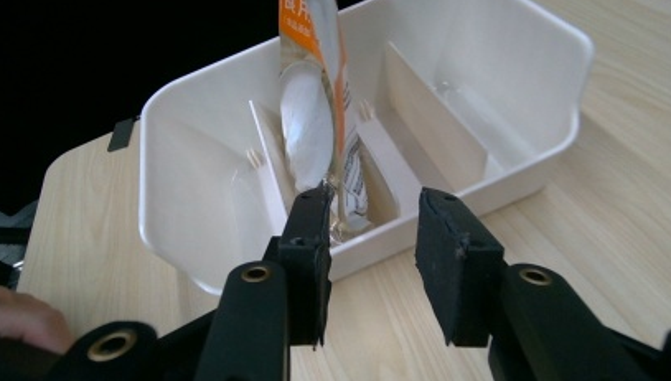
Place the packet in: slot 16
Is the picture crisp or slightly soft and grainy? Slightly soft and grainy
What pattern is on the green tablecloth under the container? There's no green tablecloth; the surface is pale wood-grain.
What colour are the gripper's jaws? Black
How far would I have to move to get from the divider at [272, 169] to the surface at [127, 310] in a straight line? 15.3 centimetres.
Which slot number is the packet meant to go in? Slot 16
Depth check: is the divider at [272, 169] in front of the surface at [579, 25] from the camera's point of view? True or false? True.
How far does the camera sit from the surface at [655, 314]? 17.6 centimetres.
